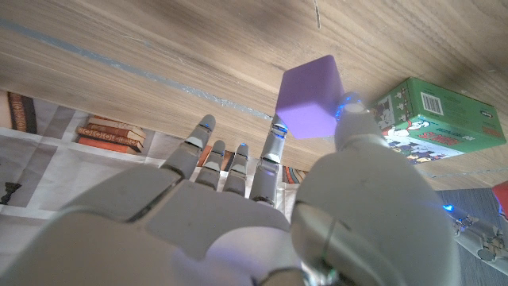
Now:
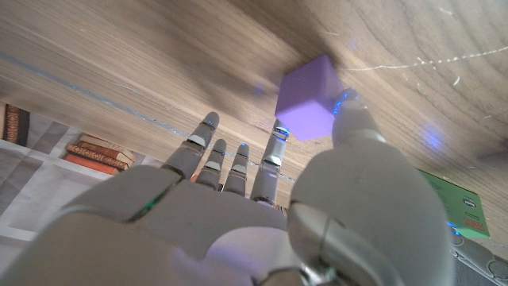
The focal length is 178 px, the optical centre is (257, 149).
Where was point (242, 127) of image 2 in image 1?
[258, 69]
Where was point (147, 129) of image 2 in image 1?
[157, 94]
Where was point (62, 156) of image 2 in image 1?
[74, 139]
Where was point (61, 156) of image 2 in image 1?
[73, 140]
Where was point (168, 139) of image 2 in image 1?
[180, 102]
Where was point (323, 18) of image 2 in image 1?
out of view
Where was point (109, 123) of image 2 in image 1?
[117, 95]
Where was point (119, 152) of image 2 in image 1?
[129, 131]
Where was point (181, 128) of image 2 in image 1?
[194, 84]
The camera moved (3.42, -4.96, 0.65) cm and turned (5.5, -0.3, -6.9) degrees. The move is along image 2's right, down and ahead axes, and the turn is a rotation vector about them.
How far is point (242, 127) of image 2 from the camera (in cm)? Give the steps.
In image 1: (258, 69)
Lens distortion: small, but non-square pixels can throw off triangulation
Depth by eye ≈ 24.8 cm
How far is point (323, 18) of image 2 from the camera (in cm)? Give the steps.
In image 1: out of view, so can't triangulate
Depth by eye ≈ 11.3 cm
